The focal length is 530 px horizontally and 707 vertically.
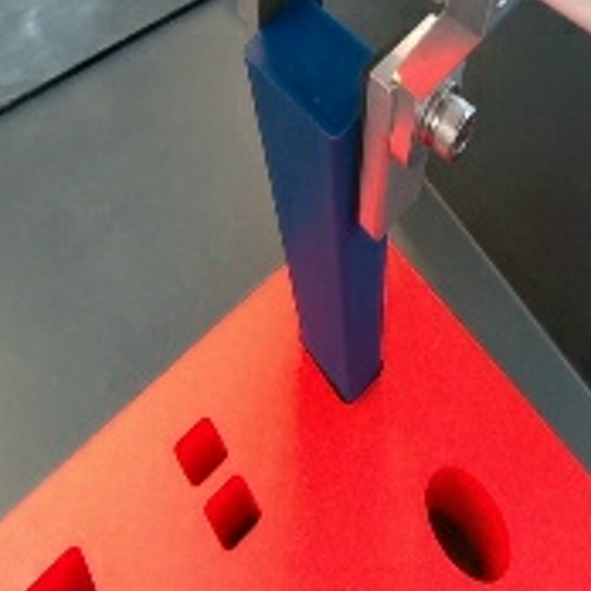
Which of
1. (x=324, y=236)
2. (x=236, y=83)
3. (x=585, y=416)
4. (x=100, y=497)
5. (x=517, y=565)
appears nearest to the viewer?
(x=324, y=236)

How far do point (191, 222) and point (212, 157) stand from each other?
0.042 meters

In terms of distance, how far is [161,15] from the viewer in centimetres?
42.4

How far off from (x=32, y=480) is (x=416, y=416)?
20.3 centimetres

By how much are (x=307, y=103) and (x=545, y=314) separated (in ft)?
0.734

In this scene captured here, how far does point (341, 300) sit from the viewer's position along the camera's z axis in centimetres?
17.2

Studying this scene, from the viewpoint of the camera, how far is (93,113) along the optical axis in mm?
393

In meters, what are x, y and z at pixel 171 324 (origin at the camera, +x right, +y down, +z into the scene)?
(-0.073, 0.013, 0.319)

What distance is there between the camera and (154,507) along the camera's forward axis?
0.227 metres

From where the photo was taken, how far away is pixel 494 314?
1.003ft

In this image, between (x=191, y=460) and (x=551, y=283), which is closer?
(x=191, y=460)

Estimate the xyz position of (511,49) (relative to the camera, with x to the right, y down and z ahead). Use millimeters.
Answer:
(116, -99, 274)

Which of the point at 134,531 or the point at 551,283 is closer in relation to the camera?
the point at 134,531

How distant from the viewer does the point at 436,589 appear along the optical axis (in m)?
0.208

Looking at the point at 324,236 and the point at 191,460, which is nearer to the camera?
the point at 324,236

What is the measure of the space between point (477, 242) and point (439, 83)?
0.755 feet

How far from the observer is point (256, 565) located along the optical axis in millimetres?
215

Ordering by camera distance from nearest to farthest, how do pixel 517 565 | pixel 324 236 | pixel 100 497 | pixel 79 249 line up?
pixel 324 236, pixel 517 565, pixel 100 497, pixel 79 249

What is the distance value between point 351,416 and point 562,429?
122mm

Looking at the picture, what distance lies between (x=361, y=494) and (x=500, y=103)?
178 mm

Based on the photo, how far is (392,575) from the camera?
211 mm

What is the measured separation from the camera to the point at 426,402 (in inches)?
9.35

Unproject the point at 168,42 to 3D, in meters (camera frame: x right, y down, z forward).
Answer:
(-0.102, -0.153, 0.418)
